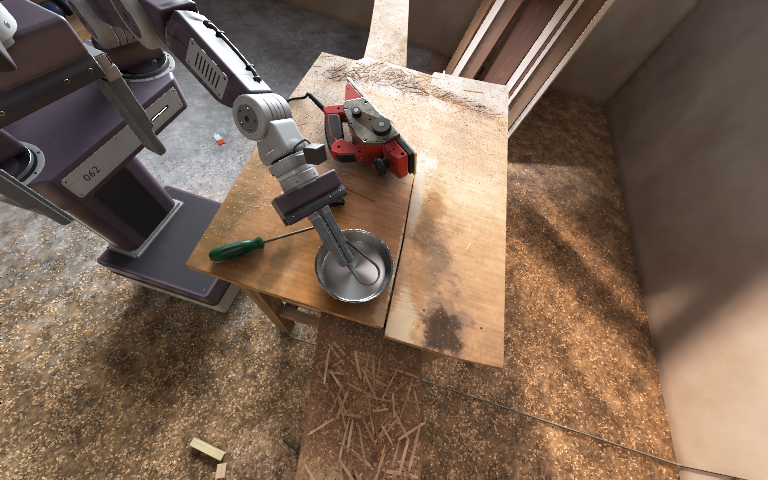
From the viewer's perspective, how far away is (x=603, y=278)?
160.3 cm

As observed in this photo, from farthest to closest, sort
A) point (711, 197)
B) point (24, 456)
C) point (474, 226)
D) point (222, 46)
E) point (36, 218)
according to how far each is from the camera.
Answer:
point (711, 197) > point (36, 218) > point (24, 456) > point (474, 226) > point (222, 46)

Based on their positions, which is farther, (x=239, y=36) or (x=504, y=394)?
(x=239, y=36)

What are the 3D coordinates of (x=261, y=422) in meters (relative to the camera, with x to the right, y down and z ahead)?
(-0.463, 0.690, 1.056)

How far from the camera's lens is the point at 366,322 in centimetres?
52.5

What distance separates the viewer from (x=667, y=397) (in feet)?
4.29

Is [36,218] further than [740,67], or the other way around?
[740,67]

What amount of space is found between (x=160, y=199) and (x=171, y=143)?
78.1 cm

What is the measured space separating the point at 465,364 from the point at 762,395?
1.04m

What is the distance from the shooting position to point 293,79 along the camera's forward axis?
6.752 feet

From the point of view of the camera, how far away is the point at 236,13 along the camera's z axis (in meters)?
2.37

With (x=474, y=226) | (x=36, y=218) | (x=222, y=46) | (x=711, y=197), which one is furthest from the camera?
(x=711, y=197)

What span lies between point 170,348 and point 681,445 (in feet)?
7.18

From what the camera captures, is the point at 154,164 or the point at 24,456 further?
the point at 154,164

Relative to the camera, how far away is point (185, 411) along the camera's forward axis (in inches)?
40.96

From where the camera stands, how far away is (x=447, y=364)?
1.25 m

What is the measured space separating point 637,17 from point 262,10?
2944 millimetres

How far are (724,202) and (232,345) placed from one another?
2.35m

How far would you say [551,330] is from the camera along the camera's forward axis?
140.4 cm

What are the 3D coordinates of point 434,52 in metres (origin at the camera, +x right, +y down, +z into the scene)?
(0.457, -1.698, 2.529)

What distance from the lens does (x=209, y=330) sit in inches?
46.53

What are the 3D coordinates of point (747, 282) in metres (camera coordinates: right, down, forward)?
(1.508, 0.176, 1.158)

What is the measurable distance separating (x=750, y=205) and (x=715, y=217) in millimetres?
128
